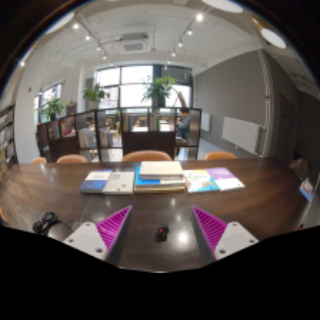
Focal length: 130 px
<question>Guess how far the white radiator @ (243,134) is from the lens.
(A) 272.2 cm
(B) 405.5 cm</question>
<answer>A</answer>
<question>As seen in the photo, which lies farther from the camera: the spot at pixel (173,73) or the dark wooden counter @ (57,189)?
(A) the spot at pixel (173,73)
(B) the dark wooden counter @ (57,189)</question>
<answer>A</answer>
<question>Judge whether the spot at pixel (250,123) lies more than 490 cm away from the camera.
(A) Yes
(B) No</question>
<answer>B</answer>
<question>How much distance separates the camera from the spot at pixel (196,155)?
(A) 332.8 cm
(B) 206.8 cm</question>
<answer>B</answer>
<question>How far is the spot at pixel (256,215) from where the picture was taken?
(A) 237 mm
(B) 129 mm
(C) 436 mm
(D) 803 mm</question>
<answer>C</answer>
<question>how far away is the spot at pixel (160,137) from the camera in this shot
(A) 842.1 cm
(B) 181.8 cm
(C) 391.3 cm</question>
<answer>B</answer>
